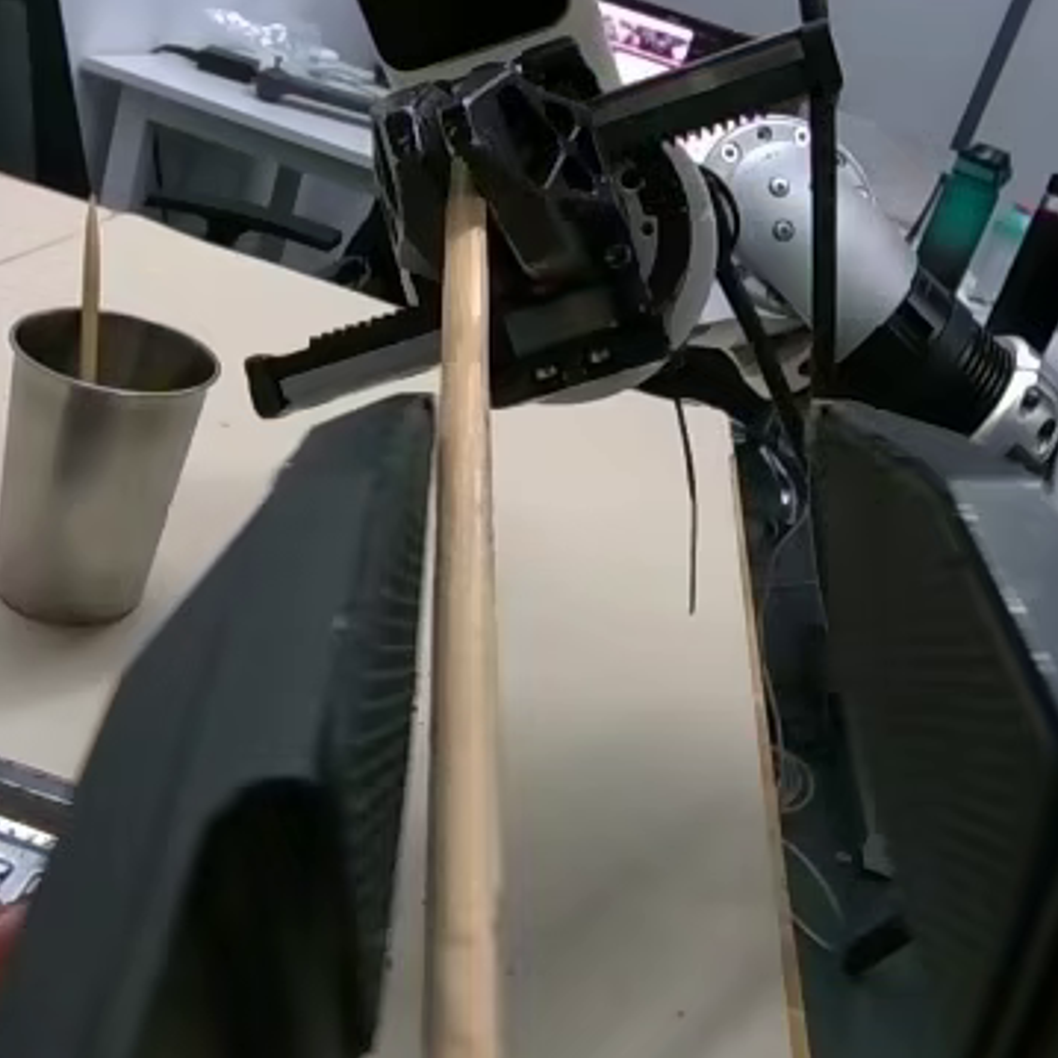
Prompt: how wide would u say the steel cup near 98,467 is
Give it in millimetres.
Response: 51

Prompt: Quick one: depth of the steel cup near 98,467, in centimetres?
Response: 34.9

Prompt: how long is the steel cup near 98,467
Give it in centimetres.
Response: 9.9

